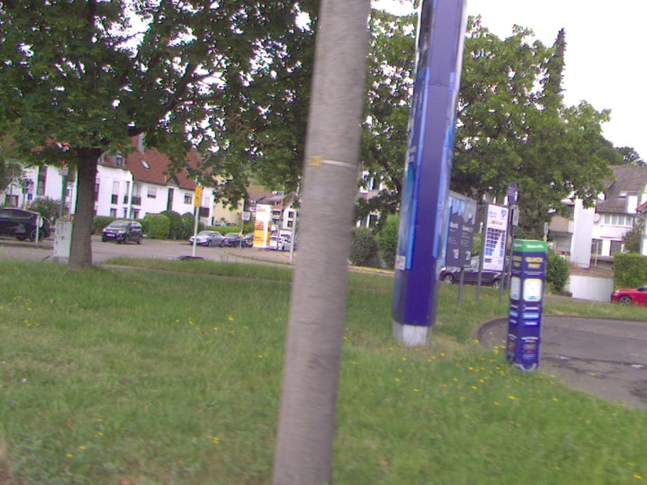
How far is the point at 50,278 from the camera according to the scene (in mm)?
13166

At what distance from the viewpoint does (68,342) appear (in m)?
6.97

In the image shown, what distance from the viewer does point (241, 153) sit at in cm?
1337

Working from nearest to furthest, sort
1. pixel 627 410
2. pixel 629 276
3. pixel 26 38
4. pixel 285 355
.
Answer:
1. pixel 627 410
2. pixel 285 355
3. pixel 26 38
4. pixel 629 276

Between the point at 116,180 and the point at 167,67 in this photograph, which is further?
the point at 116,180

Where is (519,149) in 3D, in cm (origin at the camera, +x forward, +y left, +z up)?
(1989, -583, 266)

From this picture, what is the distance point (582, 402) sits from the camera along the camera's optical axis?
5.89 meters

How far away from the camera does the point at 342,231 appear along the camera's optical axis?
11.3ft

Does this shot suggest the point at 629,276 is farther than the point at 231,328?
Yes

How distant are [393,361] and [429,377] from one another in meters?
0.81

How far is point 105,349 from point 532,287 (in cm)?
443

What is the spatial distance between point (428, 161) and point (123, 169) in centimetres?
7226

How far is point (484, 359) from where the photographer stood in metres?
7.76

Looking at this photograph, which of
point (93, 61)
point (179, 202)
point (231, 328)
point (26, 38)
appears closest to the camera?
point (231, 328)

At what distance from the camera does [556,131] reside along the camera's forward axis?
2002 cm

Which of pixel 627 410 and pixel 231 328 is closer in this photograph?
pixel 627 410

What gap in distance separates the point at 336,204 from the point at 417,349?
5.26 meters

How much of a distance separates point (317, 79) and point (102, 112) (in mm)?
8966

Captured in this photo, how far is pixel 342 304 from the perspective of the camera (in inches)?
136

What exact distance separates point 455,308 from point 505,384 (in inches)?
314

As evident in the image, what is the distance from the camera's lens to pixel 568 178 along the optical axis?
21331 mm

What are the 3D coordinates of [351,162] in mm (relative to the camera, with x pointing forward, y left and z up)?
(3431, -145, 376)

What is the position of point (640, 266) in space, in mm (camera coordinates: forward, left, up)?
(33610, -16350, -1186)
